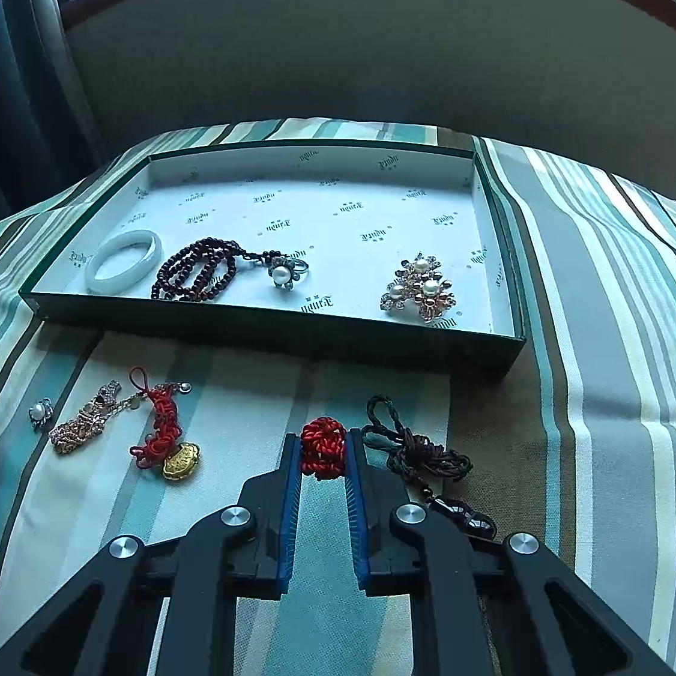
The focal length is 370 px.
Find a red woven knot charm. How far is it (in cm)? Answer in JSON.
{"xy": [323, 437], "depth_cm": 11.8}
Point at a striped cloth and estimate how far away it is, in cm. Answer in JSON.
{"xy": [610, 475], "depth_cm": 13.3}
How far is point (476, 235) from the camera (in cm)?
24.5
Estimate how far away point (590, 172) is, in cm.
36.2
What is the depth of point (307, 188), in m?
0.298
